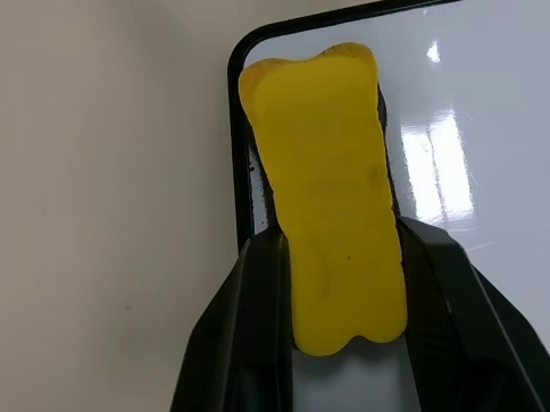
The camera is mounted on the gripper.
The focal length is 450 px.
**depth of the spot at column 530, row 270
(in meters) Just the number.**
0.098

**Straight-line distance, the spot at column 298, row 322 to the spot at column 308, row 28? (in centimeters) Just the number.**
7.9

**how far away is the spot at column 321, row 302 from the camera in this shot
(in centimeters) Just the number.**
8.9

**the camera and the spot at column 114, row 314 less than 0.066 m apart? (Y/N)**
N

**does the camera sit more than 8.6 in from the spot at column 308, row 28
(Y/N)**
N

